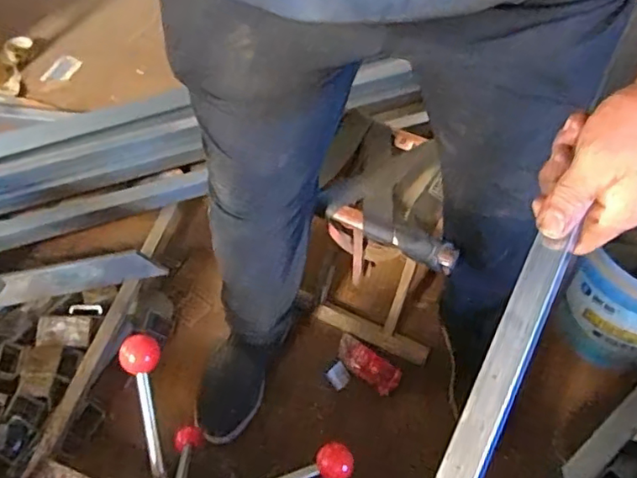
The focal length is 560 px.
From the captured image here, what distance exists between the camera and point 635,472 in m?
0.83

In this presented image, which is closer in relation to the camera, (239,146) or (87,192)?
(239,146)

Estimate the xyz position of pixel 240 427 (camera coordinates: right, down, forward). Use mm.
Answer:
(-133, 322, 965)

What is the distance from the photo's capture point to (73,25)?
66.91 inches

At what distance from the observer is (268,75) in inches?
23.78

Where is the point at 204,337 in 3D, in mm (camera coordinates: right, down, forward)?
(-213, 184, 1052)

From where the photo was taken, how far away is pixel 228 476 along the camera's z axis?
0.92 meters

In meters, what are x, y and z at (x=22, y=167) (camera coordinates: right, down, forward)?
(-0.595, -0.143, 1.133)

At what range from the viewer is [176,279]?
1.14 metres

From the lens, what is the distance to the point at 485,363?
0.41 meters

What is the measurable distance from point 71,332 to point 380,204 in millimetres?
609

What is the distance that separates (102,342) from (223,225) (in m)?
0.40

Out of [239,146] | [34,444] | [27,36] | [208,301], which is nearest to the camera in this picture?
[239,146]

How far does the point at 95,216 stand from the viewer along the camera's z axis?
115.9 centimetres

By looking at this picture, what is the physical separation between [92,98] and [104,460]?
1.05 meters

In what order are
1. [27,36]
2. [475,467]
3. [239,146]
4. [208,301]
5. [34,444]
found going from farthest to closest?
[27,36]
[208,301]
[34,444]
[239,146]
[475,467]

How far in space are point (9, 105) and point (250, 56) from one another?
3.962 ft

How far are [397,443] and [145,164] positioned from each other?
76.0 cm

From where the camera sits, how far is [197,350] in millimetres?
1041

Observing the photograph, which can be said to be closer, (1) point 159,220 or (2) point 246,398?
(2) point 246,398

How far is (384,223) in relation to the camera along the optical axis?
86.1 cm

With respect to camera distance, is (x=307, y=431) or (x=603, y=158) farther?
(x=307, y=431)

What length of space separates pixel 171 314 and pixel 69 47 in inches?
39.44
